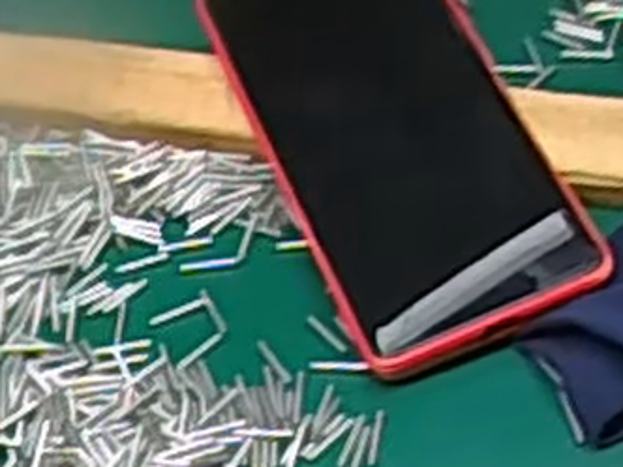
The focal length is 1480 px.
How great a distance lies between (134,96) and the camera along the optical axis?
1.627 feet

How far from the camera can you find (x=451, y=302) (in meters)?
0.42

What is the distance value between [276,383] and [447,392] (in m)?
0.05

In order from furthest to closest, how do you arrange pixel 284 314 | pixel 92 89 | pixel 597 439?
pixel 92 89 → pixel 284 314 → pixel 597 439

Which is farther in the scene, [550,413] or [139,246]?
[139,246]

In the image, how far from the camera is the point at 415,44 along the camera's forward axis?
47.2cm

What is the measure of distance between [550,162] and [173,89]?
0.13 metres

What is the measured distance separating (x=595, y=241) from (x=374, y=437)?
0.09 metres

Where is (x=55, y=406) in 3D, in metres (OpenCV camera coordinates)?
(-0.074, 0.050, 0.423)

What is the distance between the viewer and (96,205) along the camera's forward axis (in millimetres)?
475

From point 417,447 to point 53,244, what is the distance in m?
0.14

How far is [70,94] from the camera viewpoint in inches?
19.71

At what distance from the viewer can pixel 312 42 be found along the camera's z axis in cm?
48.0

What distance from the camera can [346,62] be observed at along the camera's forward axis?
0.47 m

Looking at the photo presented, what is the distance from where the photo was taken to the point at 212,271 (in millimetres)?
460

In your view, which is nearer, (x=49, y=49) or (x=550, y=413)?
(x=550, y=413)

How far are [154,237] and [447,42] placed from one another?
4.39 inches

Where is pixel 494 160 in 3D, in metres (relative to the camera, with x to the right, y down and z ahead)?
(0.054, -0.022, 0.442)

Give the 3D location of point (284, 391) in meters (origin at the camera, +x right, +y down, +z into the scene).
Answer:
(-0.008, 0.045, 0.425)

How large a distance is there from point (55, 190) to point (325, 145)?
0.09 metres

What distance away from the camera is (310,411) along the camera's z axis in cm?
41.9

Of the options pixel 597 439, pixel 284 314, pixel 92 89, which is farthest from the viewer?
pixel 92 89
